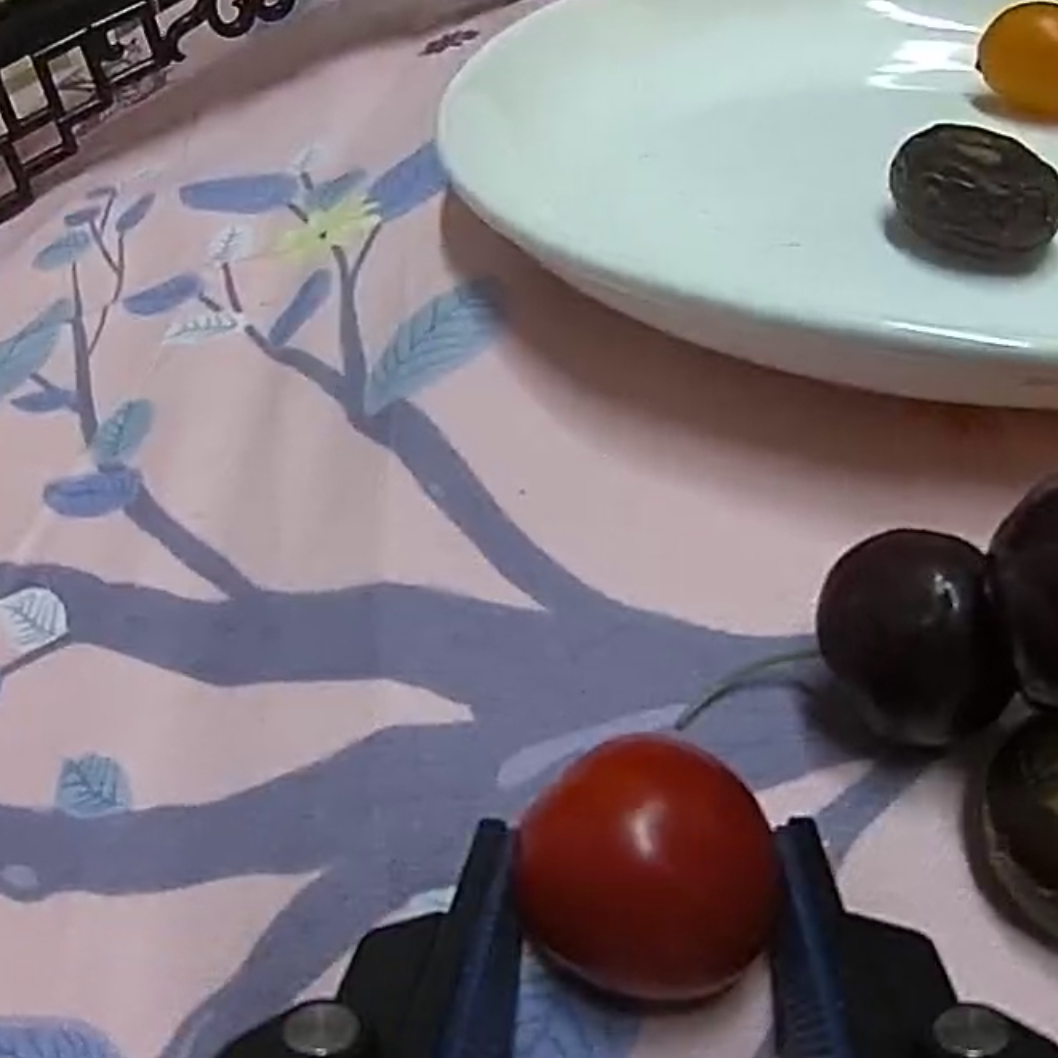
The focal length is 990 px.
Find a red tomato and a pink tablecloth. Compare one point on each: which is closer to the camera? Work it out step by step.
Red tomato: at (650, 889), depth ≈ 10.4 cm
Pink tablecloth: at (258, 413), depth ≈ 20.5 cm
Depths: 10.4 < 20.5
Closer: red tomato
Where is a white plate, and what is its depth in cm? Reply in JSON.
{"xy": [642, 109], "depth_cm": 26.6}
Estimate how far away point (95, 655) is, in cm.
16.7
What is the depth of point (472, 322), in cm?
21.1
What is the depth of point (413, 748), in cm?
14.7
